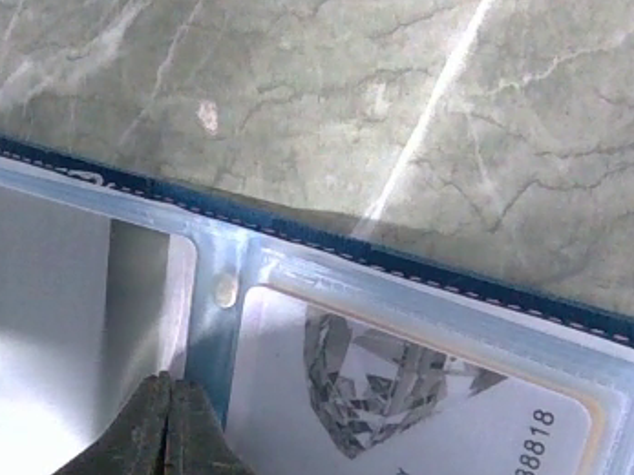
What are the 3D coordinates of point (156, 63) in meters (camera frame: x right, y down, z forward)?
(-0.029, -0.031, 0.142)

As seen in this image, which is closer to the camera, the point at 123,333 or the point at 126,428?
the point at 126,428

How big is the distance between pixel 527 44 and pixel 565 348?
0.043 metres

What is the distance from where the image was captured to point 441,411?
0.126m

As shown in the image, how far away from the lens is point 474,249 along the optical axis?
0.411ft

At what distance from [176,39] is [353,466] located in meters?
0.080

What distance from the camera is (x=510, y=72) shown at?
0.391ft

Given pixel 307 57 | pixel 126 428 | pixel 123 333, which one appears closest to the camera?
pixel 126 428

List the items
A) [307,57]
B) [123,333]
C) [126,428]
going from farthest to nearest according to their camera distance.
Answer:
[123,333] > [307,57] > [126,428]

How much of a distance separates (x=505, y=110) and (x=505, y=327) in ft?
0.104

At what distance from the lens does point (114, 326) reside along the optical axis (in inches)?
5.98

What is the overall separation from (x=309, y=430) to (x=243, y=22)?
6.9cm

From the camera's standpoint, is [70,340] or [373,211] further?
[70,340]

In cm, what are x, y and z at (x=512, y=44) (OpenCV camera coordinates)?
(2.7, -2.7, 11.8)

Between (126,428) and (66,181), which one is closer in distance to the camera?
(126,428)

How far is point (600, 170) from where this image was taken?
0.382 ft

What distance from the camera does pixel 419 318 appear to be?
4.96 inches

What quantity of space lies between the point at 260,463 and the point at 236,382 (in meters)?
0.015

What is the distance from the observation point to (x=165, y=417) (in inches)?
4.62

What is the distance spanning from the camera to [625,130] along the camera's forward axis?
11.5 centimetres

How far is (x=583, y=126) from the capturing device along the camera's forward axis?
0.117m

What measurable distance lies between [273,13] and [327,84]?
0.59 inches

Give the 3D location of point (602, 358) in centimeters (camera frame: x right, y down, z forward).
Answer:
(4.0, 1.7, 11.8)
